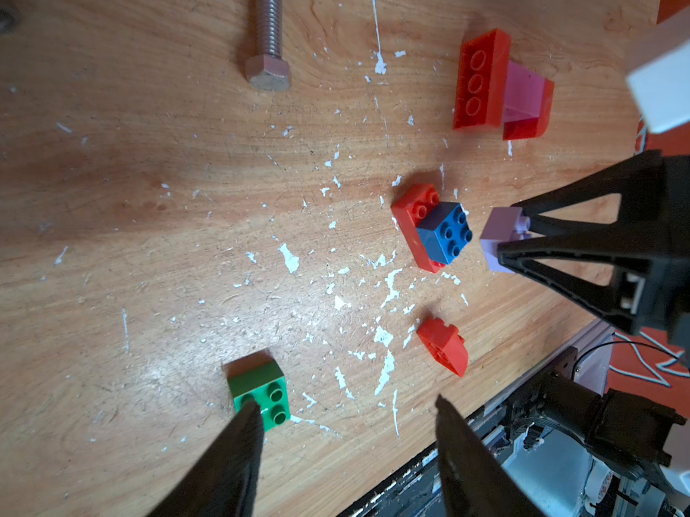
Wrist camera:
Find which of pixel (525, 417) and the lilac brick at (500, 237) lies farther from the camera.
pixel (525, 417)

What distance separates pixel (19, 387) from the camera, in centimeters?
13.2 centimeters from the camera.

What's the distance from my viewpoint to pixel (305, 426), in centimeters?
Approximately 22.5 centimeters.

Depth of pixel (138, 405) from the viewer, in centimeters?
Around 16.0 centimeters.

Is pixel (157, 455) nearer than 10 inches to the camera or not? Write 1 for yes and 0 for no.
1

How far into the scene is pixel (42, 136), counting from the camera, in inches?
4.7 inches or so.

